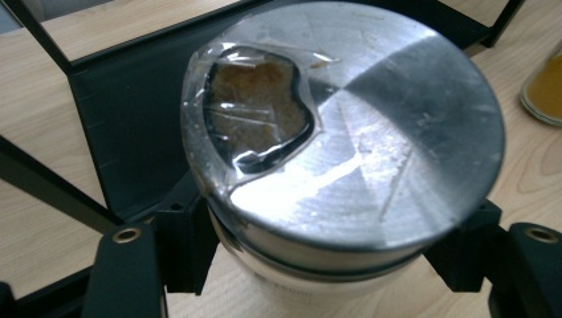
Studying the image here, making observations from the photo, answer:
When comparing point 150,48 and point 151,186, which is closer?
point 151,186

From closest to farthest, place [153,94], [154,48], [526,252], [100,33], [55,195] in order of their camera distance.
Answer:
[526,252]
[55,195]
[153,94]
[154,48]
[100,33]

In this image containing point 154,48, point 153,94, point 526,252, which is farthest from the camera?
point 154,48

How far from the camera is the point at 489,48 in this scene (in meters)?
0.302

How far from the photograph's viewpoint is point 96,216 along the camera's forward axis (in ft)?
0.529

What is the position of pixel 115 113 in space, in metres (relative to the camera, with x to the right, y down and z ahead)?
(-0.148, -0.041, 0.256)

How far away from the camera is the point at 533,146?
23.2 centimetres

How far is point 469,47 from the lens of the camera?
0.286 meters

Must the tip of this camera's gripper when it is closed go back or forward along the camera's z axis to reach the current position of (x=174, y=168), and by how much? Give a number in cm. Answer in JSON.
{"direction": "forward", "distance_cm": 11.0}

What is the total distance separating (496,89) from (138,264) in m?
0.324

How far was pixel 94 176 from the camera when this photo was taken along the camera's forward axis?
23.1cm

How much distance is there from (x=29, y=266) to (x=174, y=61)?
0.210 m

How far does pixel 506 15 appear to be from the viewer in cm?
28.3

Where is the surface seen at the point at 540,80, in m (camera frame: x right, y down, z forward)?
(0.217, -0.066, 0.239)

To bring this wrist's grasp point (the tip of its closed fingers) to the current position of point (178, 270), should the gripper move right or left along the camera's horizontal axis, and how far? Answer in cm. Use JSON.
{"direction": "left", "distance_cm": 3.6}

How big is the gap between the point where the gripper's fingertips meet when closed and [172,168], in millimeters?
145

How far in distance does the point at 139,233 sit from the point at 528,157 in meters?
0.280

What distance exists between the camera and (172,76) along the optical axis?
0.927 feet

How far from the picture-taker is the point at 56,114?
272mm

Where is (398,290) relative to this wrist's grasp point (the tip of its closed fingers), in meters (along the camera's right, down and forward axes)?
(0.065, 0.076, 0.069)

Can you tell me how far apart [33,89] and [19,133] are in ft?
0.194

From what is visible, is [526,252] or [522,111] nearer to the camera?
[526,252]

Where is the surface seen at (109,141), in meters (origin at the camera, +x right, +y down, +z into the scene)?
(-0.144, -0.015, 0.240)

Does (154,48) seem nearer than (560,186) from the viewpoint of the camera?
No

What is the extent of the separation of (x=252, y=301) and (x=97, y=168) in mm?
157

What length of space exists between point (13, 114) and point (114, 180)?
5.97 inches

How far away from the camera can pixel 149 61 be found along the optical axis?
296 millimetres
